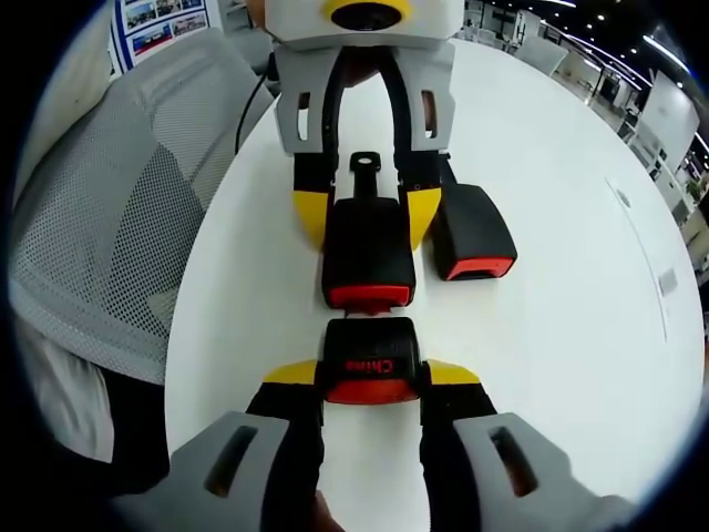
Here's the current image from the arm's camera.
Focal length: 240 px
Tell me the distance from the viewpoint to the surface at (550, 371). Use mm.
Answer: The surface at (550, 371) sits about 115 millimetres away.
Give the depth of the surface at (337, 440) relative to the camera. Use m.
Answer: The surface at (337, 440) sits about 0.106 metres away.
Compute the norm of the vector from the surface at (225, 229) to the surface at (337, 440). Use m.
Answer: Close to 0.182 metres.
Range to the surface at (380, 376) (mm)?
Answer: Estimated at 104 millimetres.
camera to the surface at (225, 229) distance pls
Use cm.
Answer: Approximately 17.9 centimetres.
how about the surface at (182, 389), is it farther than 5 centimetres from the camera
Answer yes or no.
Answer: Yes.
